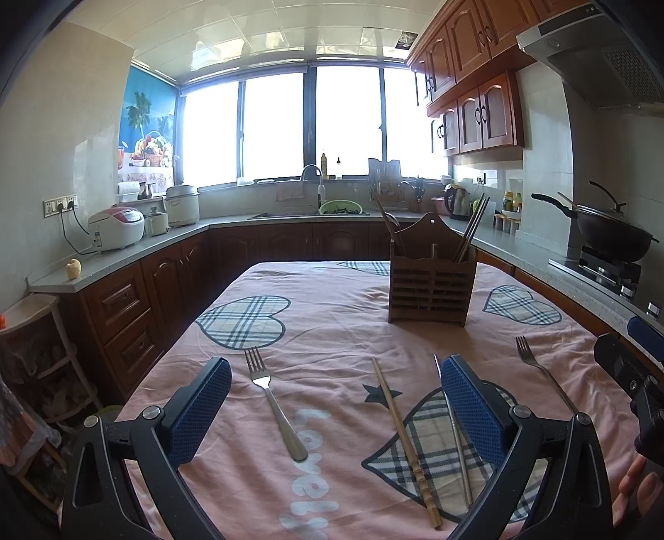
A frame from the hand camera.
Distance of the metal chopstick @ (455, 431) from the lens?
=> 22.8 centimetres.
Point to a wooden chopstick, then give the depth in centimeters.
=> (404, 435), 23.8 centimetres
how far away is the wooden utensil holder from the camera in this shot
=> 45.3 centimetres.
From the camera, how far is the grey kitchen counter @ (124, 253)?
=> 91.5 centimetres.
